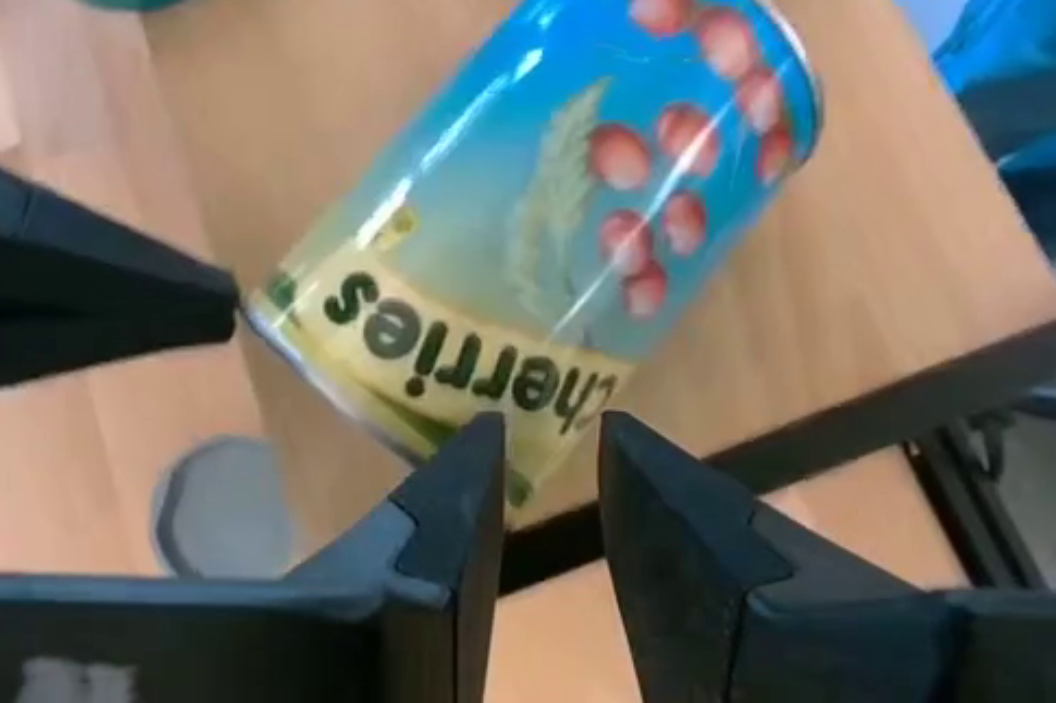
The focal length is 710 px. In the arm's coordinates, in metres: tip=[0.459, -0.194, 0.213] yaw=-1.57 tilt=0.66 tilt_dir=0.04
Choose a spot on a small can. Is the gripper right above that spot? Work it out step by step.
Small can: at (490, 279)
Where the gripper would land: (542, 450)
Gap right in the picture ≈ -0.009 m
Gap up in the picture ≈ 0.025 m
Picture right, in the arm's axes = (cos(yaw), sin(yaw)) = (cos(-1.57), sin(-1.57)) = (0.001, -1.000)
Picture up, in the arm's axes = (-sin(yaw), cos(yaw)) = (1.000, 0.001)
Move = gap right × picture right + gap up × picture up = -0.009 × (0.001, -1.000) + 0.025 × (1.000, 0.001) = (0.025, 0.009) m
New position = tip + move = (0.459, -0.194) + (0.025, 0.009) = (0.484, -0.185) m
Length of the move = √(0.025² + 0.009²) = 0.027 m
Lined up (within 0.02 m)? 0.027 ≥ 0.02, so no
